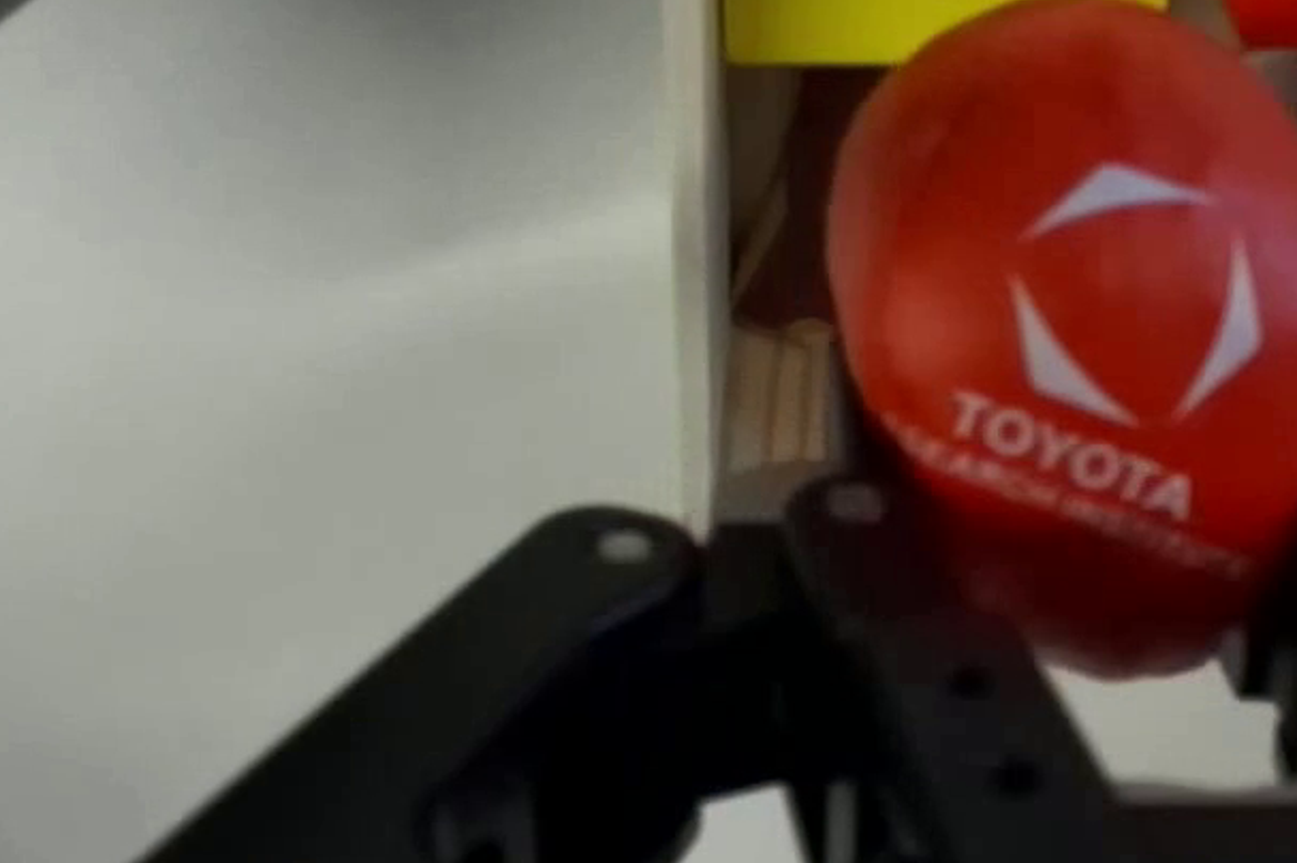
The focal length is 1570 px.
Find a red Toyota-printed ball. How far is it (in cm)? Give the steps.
Pixel: (1092, 291)
Endpoints: (954, 31), (1260, 589)
Size in the image = √((1260 − 954)² + (589 − 31)²) = 636 px
Actual size ≈ 5.5 cm
Distance = focal length × actual size ÷ size in the image = 1570 × 5.5 ÷ 636 = 13.6 cm
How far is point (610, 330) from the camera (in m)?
0.284
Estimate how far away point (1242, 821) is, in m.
0.094
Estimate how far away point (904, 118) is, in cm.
13.8
